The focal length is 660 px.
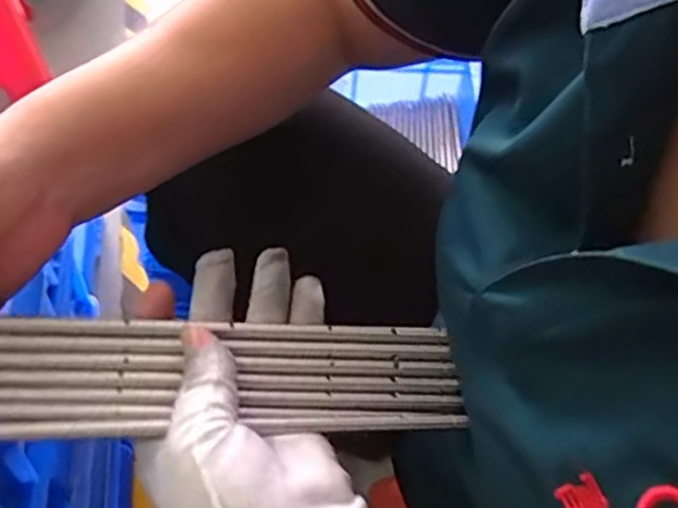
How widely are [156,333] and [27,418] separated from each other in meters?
0.064

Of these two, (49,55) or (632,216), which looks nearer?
(632,216)

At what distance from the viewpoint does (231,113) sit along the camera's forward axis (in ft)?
1.151

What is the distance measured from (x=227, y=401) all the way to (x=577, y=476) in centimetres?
13.5

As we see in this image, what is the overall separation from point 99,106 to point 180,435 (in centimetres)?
15.3

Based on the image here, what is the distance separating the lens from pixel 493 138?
266 millimetres

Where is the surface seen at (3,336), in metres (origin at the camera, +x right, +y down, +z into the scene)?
(-0.147, 0.036, 0.282)

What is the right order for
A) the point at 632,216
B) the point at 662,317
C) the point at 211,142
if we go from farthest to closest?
the point at 211,142 > the point at 632,216 > the point at 662,317

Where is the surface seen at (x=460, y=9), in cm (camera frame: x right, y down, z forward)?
(5.5, -11.2, 30.6)

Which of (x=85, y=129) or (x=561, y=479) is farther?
(x=85, y=129)

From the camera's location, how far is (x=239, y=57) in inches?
13.43

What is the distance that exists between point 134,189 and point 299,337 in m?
0.113

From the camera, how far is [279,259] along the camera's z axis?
32.7 cm

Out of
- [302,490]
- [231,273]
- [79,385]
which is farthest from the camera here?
[231,273]

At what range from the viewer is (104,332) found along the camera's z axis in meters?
0.292

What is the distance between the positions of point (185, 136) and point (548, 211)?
0.626ft

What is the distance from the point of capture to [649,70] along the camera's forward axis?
182 mm

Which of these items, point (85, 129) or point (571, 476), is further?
point (85, 129)

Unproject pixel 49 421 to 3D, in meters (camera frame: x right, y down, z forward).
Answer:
(-0.122, 0.070, 0.271)

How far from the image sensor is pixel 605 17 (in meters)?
0.179

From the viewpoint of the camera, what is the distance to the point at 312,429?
296 mm

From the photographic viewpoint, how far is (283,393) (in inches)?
12.11
